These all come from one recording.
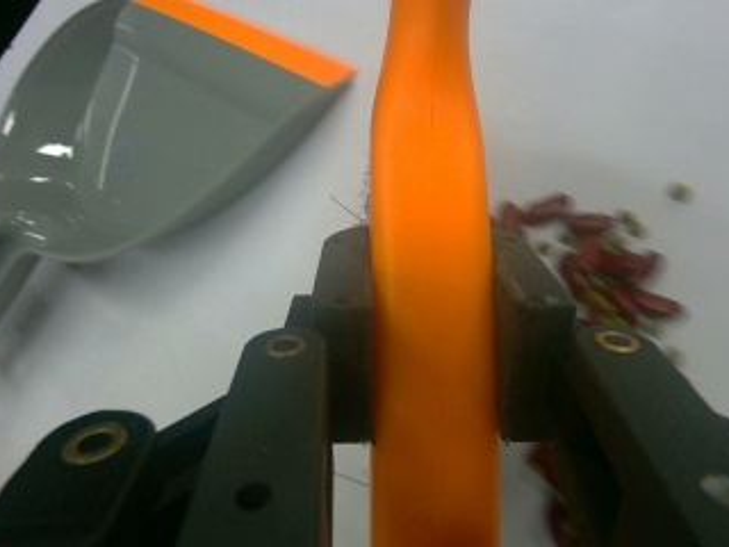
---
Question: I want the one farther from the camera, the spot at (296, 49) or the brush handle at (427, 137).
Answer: the spot at (296, 49)

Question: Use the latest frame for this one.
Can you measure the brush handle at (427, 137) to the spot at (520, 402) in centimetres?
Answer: Roughly 4.5 cm in a straight line.

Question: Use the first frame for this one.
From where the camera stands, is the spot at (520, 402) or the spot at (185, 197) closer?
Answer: The spot at (520, 402) is in front.

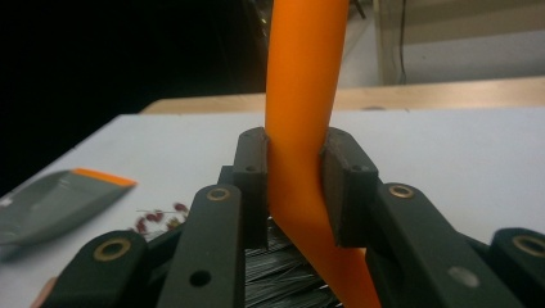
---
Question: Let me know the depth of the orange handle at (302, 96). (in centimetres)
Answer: I'd say 8.5 cm.

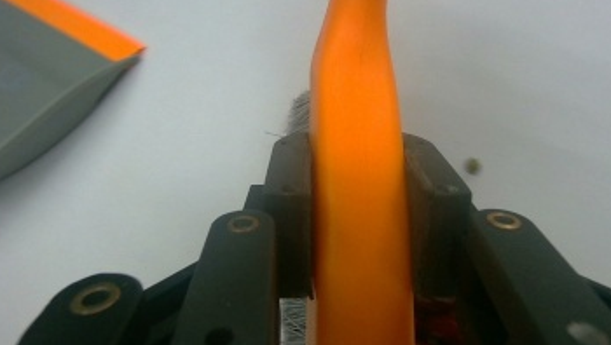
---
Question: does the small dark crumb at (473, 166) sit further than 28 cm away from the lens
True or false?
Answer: false

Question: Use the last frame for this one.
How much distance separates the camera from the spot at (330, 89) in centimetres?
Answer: It's 8.3 cm away.

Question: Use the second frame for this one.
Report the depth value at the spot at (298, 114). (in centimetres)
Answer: It's about 8.7 cm away.

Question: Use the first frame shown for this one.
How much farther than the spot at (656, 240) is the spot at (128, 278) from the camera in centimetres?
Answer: Around 9.1 cm, I think.

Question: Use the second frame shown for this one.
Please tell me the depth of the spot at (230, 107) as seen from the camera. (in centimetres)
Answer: About 53.5 cm.

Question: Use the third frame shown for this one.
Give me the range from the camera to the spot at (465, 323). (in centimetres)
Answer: Somewhere near 7.2 cm.

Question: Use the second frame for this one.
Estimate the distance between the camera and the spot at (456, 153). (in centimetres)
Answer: Roughly 26.4 cm from the viewpoint.

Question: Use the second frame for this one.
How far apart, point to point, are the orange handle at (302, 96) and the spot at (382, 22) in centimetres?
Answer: Close to 145.5 cm.

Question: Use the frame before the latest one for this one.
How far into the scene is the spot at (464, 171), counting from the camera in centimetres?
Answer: It's roughly 24.5 cm from the lens.

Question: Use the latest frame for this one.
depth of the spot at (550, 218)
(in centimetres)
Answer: Somewhere near 13.0 cm.

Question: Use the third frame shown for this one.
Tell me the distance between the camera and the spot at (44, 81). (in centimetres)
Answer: 20.7 cm from the camera.

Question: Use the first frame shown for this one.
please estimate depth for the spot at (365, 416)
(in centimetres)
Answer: The camera is 7.9 cm from the spot at (365, 416).

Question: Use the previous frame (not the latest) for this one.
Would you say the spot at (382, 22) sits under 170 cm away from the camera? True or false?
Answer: true

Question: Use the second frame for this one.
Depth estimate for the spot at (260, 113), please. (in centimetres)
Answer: About 45.0 cm.

